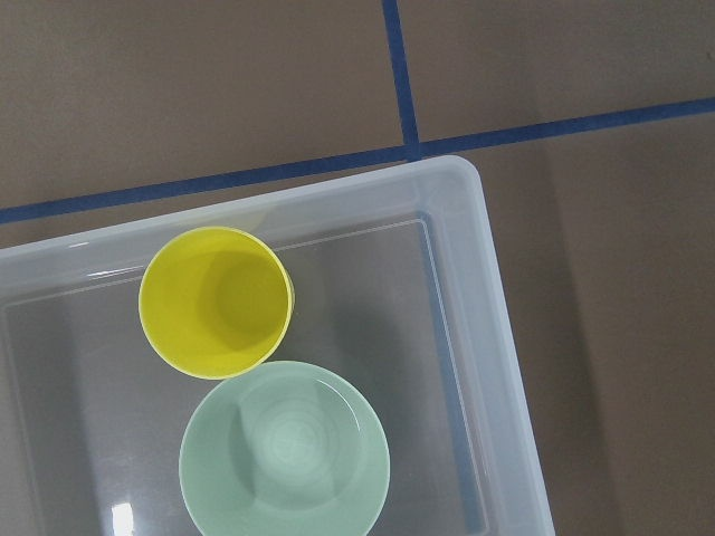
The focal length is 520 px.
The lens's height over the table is 34.5 centimeters.
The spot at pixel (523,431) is 10.0 centimeters above the table.
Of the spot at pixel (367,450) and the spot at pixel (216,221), the spot at pixel (216,221) is higher.
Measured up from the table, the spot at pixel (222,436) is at 1.7 centimeters.
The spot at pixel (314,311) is 0.0 centimeters above the table.
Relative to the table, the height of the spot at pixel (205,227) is 8.4 centimeters.
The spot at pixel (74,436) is 0.0 centimeters above the table.
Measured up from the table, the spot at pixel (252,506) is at 1.5 centimeters.
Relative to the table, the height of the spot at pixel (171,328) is 6.0 centimeters.
